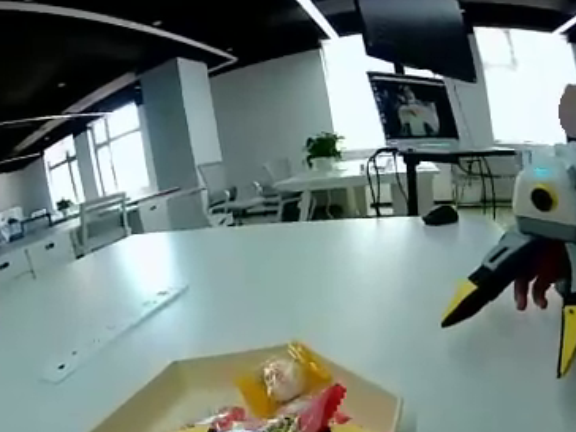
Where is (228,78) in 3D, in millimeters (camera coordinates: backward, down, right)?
(-4743, -2123, -863)

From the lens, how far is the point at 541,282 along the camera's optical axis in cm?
25.9

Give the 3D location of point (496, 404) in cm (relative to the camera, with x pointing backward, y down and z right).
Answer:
(-18.7, 13.4, 16.2)

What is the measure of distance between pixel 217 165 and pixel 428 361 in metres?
3.738

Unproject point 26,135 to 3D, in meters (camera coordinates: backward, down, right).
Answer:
(-4.621, -1.707, -4.712)

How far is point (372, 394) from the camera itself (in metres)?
0.195

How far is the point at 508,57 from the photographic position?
3524 millimetres

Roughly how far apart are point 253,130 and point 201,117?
32.48 inches

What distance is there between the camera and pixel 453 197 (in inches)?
160.02

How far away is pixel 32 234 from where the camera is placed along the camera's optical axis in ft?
8.374

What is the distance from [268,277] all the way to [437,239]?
0.338 meters

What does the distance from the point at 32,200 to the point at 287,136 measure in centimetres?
531.7

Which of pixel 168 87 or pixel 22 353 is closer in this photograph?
pixel 22 353

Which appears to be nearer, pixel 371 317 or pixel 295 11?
pixel 371 317

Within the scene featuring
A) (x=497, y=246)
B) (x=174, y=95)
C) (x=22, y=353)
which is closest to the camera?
(x=497, y=246)

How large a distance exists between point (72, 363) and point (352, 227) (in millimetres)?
647

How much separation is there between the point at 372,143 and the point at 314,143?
174.9 cm

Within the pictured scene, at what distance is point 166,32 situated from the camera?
3.193m

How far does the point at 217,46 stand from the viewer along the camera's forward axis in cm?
415.1

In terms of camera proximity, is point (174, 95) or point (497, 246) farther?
point (174, 95)

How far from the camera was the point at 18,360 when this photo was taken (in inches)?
12.89

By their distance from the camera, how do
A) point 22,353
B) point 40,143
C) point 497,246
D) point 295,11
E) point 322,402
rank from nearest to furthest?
point 322,402 → point 497,246 → point 22,353 → point 295,11 → point 40,143

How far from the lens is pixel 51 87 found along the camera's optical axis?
348.9 centimetres
